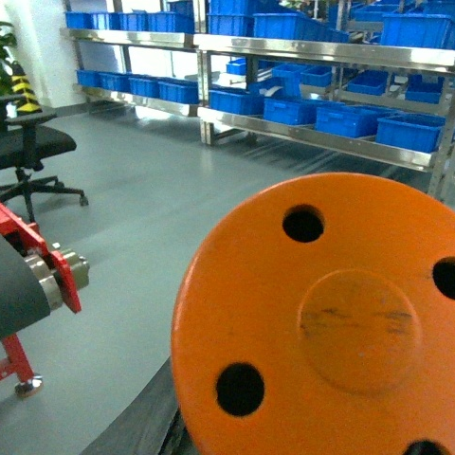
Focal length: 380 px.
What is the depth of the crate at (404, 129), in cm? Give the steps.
True size ≈ 36.8 cm
Endpoints: (378, 126), (441, 135)
Size in pixels = √((441 - 378)² + (135 - 126)²) = 64 px
Depth = focal length × true size / size in pixels = 380 × 36.8 / 64 = 218.5 cm
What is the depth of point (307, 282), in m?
0.079
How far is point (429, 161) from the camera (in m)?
2.260
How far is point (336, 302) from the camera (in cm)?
7.7
